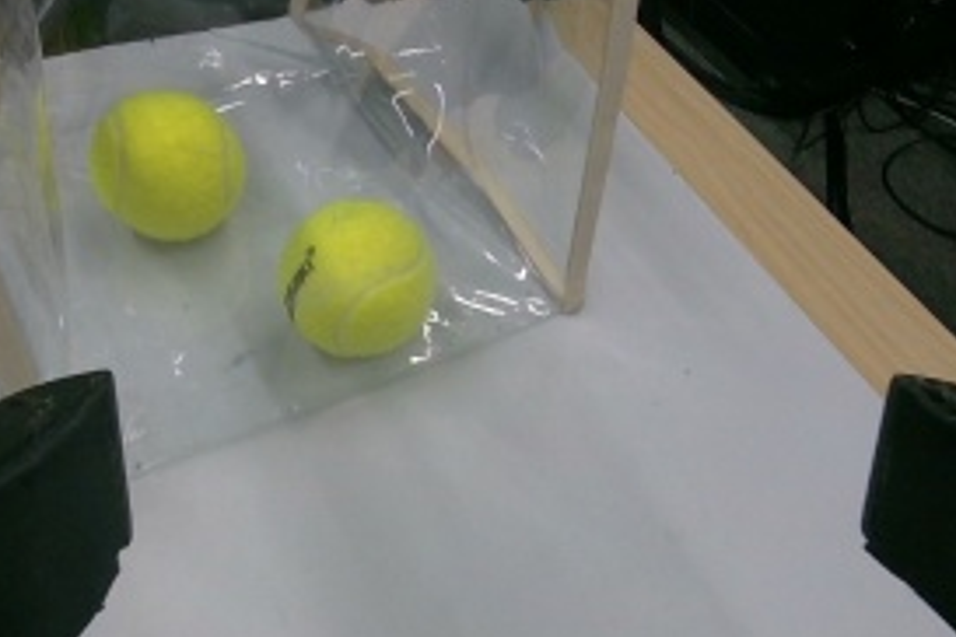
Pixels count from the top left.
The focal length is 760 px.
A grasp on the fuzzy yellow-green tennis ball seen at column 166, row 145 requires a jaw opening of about 0.063 m.
